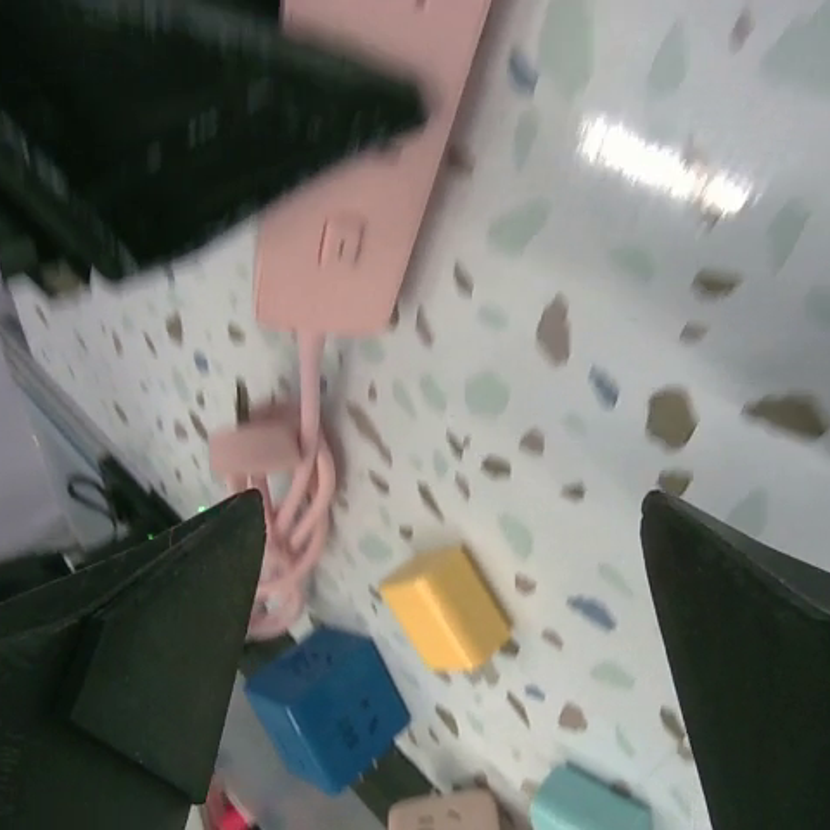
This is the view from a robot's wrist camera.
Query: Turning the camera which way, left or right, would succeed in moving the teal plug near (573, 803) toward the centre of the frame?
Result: right
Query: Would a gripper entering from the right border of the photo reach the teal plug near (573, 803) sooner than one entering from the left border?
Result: yes
